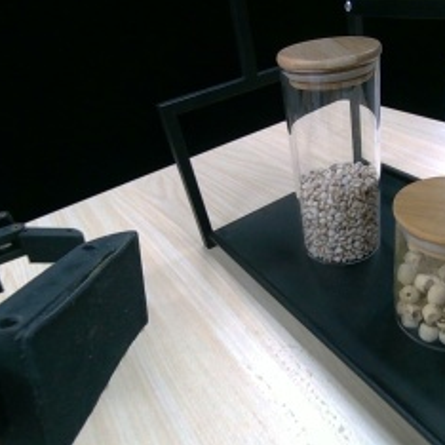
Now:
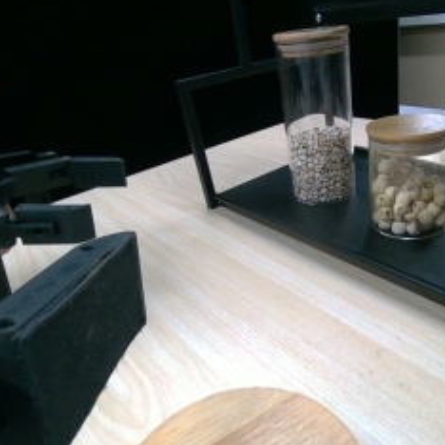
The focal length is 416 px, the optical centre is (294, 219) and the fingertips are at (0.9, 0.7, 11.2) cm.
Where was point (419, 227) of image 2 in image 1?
out of view
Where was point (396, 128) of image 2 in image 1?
[436, 220]
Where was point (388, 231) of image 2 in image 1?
[415, 333]
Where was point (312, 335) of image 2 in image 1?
out of view
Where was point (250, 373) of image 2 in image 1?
out of view
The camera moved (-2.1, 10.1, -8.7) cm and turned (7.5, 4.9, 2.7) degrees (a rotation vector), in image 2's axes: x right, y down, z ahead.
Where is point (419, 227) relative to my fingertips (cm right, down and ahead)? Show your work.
In image 1: out of view, so can't triangulate
Depth by eye ≈ 35.1 cm
Right of the camera = (x - centre x) × depth / focal length = (419 - 294) × 35.1 / 416 = 10.5 cm
Down from the camera = (y - centre y) × depth / focal length = (227 - 219) × 35.1 / 416 = 0.7 cm
Offset = (right, down, depth) - fingertips = (10.5, 0.7, 35.1) - (0.9, 0.7, 11.2) = (9.6, 0.0, 23.9) cm
Between the fingers? no
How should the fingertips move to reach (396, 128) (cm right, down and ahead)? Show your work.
In image 1: (436, 220)
Lens distortion: small
Corrected for the turn = (436, 220) rotated by (-7.5, -4.9, -2.7) degrees = (399, 268)
Parallax in y = 268 - 128 = 140 px
Pixels from centre = 268 - 219 = 49 px
Depth = (focal length × move down - pixels from centre × move ahead) / parallax = (416 × 10.1 - 49 × (-8.7)) / 140 = (4201.6 - (-426.3)) / 140 = 4627.9 / 140 = 33.1 cm
Right of the camera = (x - centre x) × depth / focal length = (396 - 294) × 33.1 / 416 = 8.1 cm
Down from the camera = (y - centre y) × depth / focal length = (128 - 219) × 33.1 / 416 = -7.2 cm
Offset = (right, down, depth) - fingertips = (8.1, -7.2, 33.1) - (0.9, 0.7, 11.2) = (7.2, -7.9, 21.9) cm
Between the fingers? no
